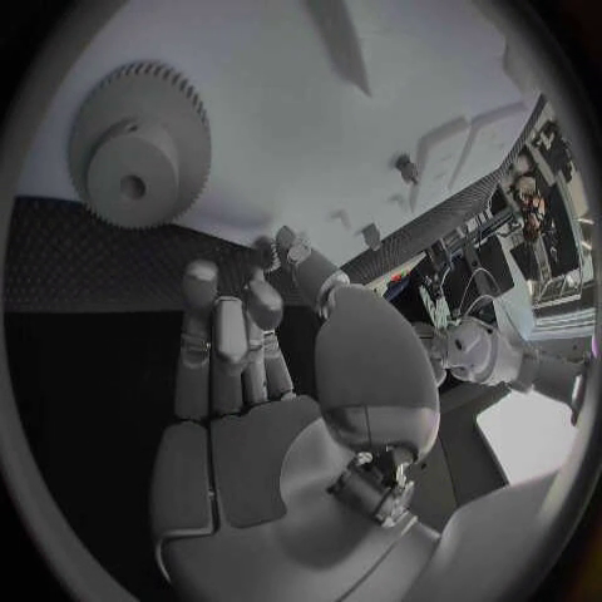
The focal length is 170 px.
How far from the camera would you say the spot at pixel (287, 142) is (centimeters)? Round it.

Maybe 7cm.

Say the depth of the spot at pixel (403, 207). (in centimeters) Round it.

Estimated at 15cm.

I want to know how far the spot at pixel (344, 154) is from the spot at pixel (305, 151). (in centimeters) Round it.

About 3cm apart.

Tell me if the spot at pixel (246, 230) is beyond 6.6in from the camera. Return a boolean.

false

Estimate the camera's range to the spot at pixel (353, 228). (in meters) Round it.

About 0.18m from the camera.

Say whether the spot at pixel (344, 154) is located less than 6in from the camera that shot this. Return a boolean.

true

